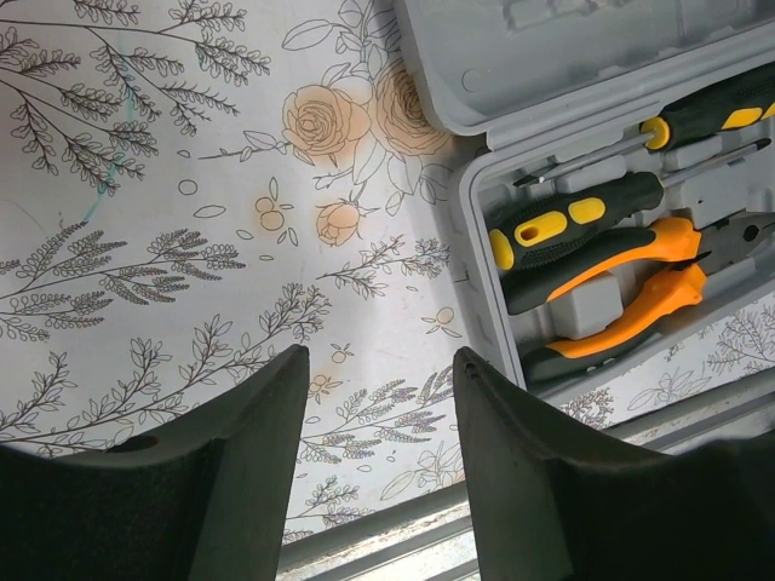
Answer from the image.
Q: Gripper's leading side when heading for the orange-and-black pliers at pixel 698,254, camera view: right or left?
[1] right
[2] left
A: 1
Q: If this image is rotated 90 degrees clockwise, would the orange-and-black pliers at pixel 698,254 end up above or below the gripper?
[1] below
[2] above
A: 1
